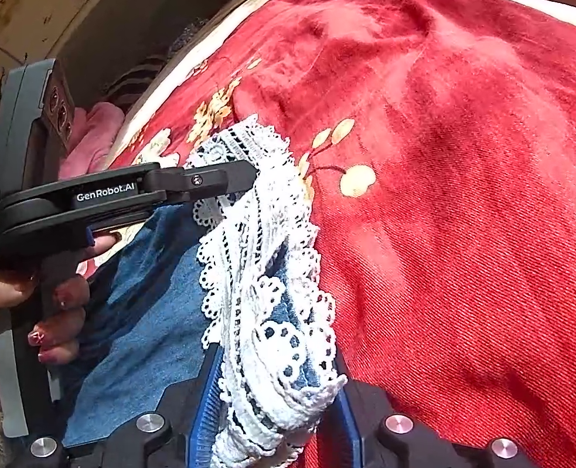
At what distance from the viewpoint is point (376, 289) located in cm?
11.3

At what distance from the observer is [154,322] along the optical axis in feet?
0.58

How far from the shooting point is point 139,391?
0.507 ft

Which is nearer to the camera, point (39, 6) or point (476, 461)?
point (476, 461)

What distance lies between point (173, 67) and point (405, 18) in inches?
50.30

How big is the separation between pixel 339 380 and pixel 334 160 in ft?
0.35

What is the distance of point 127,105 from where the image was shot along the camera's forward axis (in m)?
1.54

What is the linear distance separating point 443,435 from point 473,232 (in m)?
0.06

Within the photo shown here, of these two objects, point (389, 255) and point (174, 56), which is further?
point (174, 56)

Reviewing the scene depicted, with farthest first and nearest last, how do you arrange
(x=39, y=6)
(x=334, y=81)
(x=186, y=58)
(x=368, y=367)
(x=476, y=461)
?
1. (x=39, y=6)
2. (x=186, y=58)
3. (x=334, y=81)
4. (x=368, y=367)
5. (x=476, y=461)

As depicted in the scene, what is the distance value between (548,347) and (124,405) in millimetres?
185

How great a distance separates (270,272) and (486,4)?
186 mm

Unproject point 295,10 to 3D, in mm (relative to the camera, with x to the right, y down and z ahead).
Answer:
(11, -264, 365)

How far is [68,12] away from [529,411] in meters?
2.60

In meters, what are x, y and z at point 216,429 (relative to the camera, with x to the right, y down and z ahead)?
(-0.021, 0.057, 0.093)

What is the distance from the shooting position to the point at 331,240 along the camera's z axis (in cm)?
13.7

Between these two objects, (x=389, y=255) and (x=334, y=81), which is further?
(x=334, y=81)

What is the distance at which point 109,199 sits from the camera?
0.454 feet

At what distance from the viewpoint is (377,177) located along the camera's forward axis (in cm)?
14.1

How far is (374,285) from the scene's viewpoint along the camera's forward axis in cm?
11.4

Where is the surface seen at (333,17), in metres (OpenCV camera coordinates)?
(0.037, -0.172, 0.247)

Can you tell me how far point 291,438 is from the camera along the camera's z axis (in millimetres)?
93

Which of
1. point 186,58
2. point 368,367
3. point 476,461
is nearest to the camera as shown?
point 476,461
